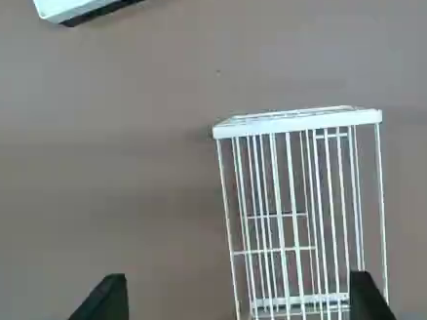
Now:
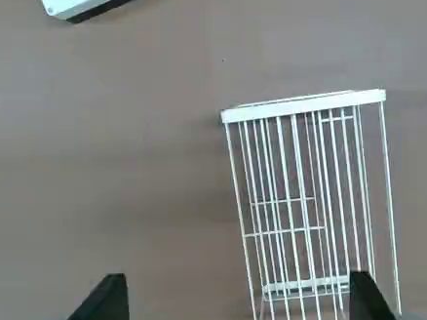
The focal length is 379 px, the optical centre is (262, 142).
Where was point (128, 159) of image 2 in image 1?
[116, 168]
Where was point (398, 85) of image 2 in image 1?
[394, 101]
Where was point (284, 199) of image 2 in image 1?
[274, 214]
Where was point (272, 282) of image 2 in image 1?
[260, 298]
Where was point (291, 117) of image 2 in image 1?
[284, 134]
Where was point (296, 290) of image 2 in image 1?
[284, 308]
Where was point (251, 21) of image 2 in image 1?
[248, 33]
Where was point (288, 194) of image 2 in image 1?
[278, 210]
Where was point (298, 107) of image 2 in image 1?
[293, 125]
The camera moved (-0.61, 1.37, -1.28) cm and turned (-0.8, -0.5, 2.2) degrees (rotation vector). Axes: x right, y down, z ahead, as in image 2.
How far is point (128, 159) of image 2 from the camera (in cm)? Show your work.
In image 1: (116, 168)
Lens distortion: small
Corrected for the turn = (116, 168) rotated by (0.8, 0.5, -2.2) degrees = (121, 168)
Shift in y = 168 - 159 = 9 px, too small to triangulate
Depth by eye ≈ 59.9 cm
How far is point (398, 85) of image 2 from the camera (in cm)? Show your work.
In image 1: (394, 101)
Lens distortion: small
Corrected for the turn = (394, 101) rotated by (0.8, 0.5, -2.2) degrees = (396, 90)
Shift in y = 90 - 85 = 5 px, too small to triangulate
Depth by eye ≈ 56.6 cm
